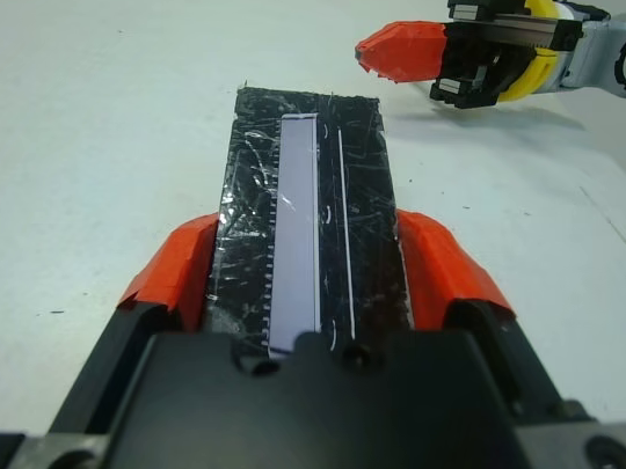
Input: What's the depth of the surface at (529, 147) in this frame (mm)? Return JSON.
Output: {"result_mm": 250}
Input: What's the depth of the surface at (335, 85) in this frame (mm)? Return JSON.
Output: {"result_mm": 262}
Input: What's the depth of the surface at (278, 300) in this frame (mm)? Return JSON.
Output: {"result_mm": 100}
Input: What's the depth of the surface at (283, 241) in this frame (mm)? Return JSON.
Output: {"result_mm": 111}
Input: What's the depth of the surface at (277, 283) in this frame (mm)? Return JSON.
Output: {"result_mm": 103}
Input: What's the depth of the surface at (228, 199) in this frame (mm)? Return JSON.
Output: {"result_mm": 118}
